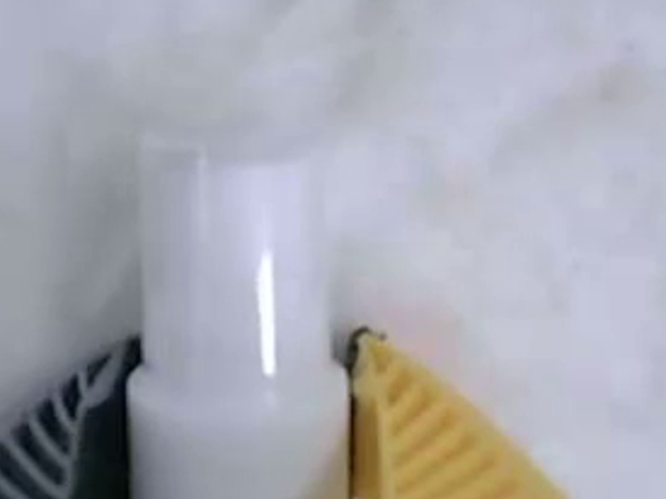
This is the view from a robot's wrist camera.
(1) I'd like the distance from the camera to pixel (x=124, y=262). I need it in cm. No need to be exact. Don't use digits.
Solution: Twelve centimetres
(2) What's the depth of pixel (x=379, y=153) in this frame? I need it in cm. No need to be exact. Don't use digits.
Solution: Twelve centimetres
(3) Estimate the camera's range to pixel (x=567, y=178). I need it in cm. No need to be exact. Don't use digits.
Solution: Thirteen centimetres
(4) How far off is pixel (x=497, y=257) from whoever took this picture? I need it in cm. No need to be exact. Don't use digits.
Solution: Thirteen centimetres
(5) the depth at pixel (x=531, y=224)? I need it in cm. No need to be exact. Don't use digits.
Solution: Thirteen centimetres
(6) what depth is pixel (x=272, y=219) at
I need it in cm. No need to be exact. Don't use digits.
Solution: Eleven centimetres
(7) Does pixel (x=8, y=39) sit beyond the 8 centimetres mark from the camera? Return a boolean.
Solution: True
